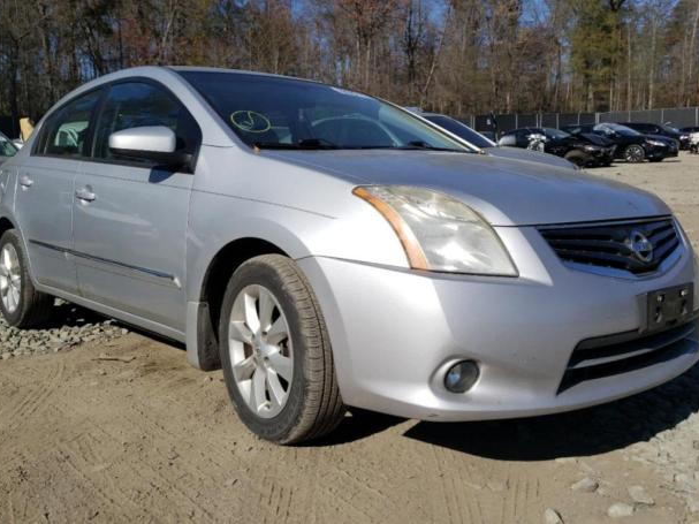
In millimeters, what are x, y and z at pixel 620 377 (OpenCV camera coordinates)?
(957, 407, 2483)

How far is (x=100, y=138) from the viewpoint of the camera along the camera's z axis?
3.80 metres

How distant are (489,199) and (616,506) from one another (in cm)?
110

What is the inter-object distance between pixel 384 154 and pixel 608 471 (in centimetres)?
156

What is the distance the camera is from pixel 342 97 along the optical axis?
3.90 m

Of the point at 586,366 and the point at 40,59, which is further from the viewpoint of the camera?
the point at 40,59

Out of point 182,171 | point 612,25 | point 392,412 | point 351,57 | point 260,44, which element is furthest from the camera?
point 612,25

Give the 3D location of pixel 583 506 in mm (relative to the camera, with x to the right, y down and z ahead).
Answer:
(776, 810, 2331)

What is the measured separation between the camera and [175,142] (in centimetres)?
307

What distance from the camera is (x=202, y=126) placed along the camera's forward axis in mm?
3131

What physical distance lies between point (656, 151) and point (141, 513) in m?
25.3

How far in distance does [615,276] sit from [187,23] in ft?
117

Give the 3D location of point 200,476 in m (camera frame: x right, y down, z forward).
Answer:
(-0.54, 0.78, 2.57)

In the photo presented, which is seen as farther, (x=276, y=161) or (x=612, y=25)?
(x=612, y=25)

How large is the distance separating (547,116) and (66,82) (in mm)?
31470

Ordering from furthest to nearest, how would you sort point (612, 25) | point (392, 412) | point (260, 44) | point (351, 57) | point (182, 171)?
point (612, 25)
point (351, 57)
point (260, 44)
point (182, 171)
point (392, 412)

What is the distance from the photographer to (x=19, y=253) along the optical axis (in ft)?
14.5

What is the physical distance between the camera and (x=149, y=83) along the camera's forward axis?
3581 millimetres

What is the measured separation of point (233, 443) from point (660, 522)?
1.57 metres

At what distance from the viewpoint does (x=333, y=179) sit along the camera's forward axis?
2.54 meters

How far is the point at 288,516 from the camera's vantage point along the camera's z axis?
231cm

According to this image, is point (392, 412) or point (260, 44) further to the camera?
point (260, 44)

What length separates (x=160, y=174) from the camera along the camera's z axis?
3218mm
